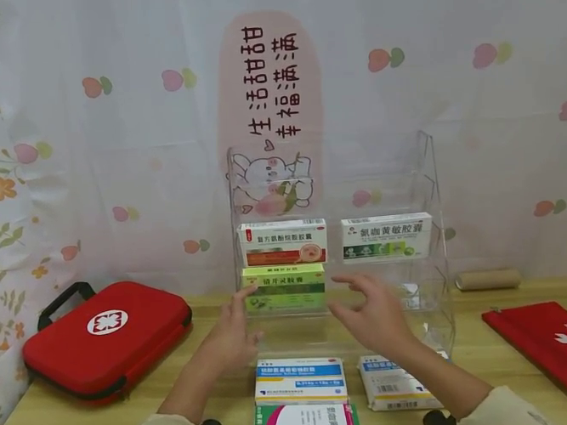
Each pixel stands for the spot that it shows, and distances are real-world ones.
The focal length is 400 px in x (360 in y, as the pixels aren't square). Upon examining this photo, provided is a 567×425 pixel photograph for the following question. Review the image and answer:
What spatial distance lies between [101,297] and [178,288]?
0.148 m

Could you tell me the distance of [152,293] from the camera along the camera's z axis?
0.707 m

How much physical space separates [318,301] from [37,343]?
0.455 meters

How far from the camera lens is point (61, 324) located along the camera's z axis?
0.634 m

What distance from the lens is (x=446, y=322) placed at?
1.974 ft

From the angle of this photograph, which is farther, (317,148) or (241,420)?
(317,148)

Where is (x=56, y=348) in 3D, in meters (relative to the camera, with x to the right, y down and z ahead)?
(-0.353, 0.234, 0.575)

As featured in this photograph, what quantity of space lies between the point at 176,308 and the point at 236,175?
27.3cm

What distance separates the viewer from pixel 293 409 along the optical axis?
510 millimetres

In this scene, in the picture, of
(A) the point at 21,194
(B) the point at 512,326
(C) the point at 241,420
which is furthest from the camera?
(B) the point at 512,326

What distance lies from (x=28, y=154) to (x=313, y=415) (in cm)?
55.7

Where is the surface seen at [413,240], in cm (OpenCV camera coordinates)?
(19.4, 4.8, 62.3)

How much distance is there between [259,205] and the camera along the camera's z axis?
70.7 centimetres

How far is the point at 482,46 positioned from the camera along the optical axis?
608 millimetres

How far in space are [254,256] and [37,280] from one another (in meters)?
0.372

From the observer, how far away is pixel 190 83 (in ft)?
1.969

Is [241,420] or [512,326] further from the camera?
[512,326]

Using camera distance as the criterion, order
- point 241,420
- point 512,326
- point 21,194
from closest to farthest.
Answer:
point 241,420, point 21,194, point 512,326

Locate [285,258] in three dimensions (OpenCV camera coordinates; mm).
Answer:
(2, 81, 627)

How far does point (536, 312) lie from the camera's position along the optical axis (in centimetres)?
69.3

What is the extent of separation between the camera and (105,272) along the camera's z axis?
2.448 ft

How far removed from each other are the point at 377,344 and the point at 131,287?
46.8 cm
